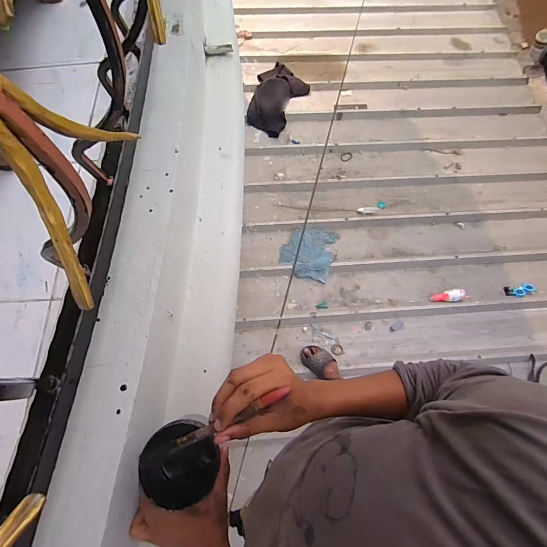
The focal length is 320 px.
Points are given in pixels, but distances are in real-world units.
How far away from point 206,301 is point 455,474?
1.401 ft

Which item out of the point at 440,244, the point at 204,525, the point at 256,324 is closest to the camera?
the point at 204,525

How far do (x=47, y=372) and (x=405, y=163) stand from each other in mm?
1974

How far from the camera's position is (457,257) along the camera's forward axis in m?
1.621

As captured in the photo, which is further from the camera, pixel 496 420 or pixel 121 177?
pixel 121 177

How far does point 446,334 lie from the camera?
4.958ft

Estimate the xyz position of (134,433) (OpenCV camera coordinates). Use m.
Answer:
(-0.170, 0.196, 0.390)

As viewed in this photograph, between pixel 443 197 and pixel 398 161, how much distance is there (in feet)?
1.109

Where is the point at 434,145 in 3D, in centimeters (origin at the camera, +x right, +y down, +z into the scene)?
(95.6, -76.0, 189.3)

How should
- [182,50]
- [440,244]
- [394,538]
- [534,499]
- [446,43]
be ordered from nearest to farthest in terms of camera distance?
1. [534,499]
2. [394,538]
3. [182,50]
4. [440,244]
5. [446,43]

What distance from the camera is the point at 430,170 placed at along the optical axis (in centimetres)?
184.6

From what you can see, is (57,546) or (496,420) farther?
(57,546)

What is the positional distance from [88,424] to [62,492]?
70 millimetres

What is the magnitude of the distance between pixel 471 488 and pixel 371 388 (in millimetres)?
212

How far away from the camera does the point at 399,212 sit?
1.687m

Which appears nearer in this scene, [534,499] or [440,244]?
[534,499]

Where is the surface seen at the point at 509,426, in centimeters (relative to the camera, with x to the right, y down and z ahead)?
(14.0, 9.1, 18.9)

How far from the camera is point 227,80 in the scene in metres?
0.738

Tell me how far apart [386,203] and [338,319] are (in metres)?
0.689

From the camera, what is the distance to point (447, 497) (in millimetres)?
191

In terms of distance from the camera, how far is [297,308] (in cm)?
154.8

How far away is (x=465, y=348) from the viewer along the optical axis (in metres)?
1.511

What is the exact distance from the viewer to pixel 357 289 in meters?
1.595
